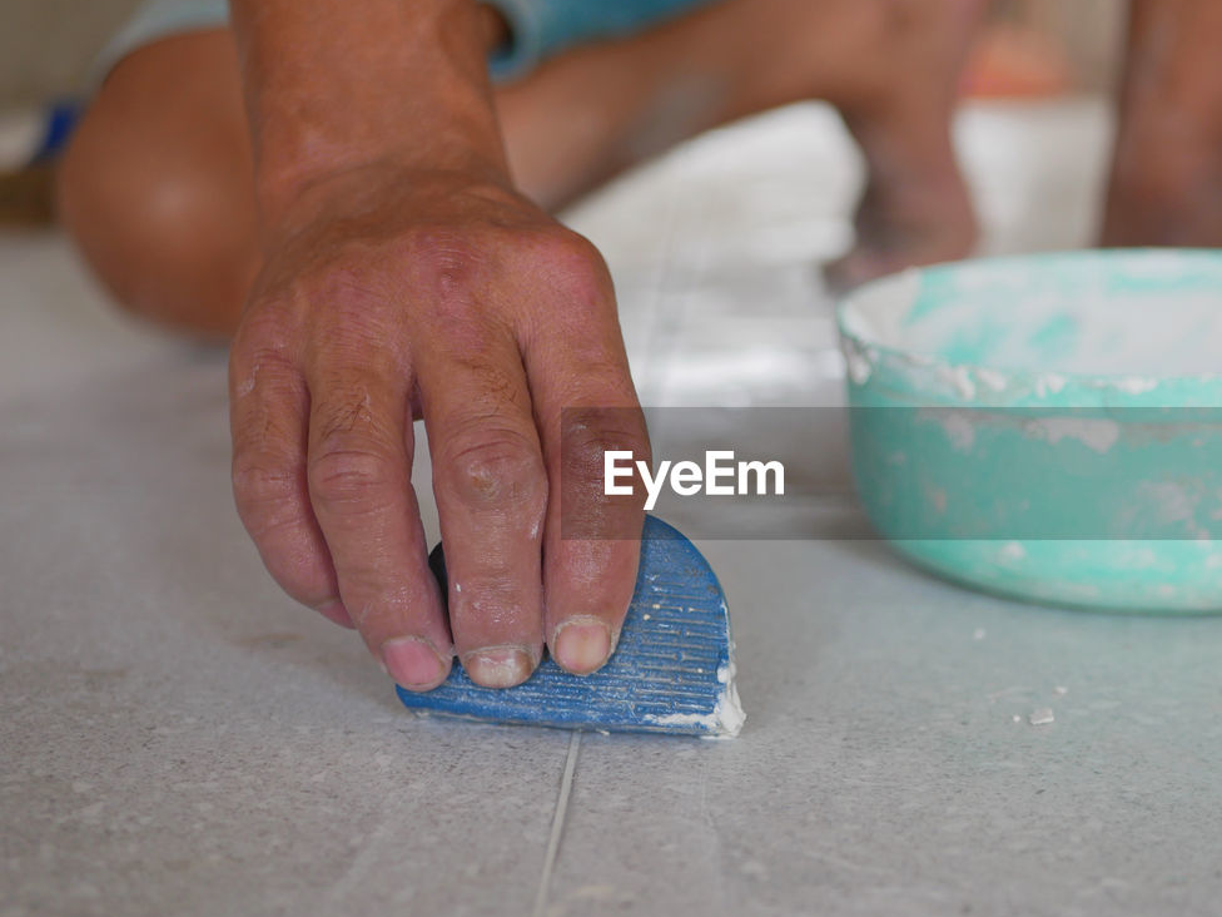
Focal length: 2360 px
I'd like the real length of the blue rubber grout float, please. Answer in a sentence. Answer: Physically, the blue rubber grout float is about 9.8 centimeters in length.
need distance the blue rubber grout float @ x=640, y=667 to the turquoise plastic bucket @ x=1166, y=422
Answer in a sentence. Answer: Between the blue rubber grout float @ x=640, y=667 and the turquoise plastic bucket @ x=1166, y=422, the distance is 19.6 centimeters.
